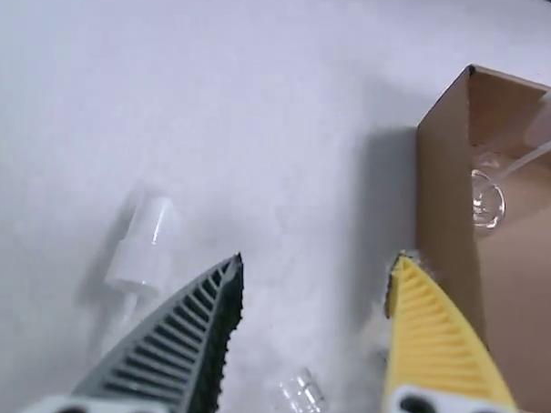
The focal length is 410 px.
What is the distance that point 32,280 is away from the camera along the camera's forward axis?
171mm

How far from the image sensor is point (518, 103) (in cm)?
22.3

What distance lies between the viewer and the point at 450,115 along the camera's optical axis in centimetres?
21.4

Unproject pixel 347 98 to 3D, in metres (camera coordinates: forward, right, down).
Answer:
(0.251, 0.044, -0.066)

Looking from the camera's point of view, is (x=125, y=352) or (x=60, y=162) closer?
(x=125, y=352)

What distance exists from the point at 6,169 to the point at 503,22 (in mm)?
348

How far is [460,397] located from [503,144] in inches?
8.08

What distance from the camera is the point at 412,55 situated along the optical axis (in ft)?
0.917

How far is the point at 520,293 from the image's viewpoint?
0.209m

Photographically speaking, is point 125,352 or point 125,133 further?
point 125,133

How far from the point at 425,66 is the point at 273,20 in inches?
4.15

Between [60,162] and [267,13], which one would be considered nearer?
[60,162]

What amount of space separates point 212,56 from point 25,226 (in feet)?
0.451

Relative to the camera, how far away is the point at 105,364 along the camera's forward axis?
3.37 inches

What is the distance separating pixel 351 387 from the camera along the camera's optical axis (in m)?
0.175

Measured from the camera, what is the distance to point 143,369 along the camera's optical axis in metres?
0.085

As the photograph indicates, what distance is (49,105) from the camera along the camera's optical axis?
0.209 metres

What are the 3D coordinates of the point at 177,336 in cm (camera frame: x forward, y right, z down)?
(9.4, -2.2, 3.0)

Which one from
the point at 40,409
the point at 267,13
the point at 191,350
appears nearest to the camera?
the point at 40,409

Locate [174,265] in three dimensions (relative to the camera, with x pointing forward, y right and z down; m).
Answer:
(0.184, -0.045, 0.026)

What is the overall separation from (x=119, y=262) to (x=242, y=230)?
0.057 metres

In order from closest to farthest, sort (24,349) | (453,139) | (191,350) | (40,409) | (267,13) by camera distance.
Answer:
(40,409) < (191,350) < (24,349) < (453,139) < (267,13)

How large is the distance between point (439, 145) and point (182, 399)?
0.187 meters
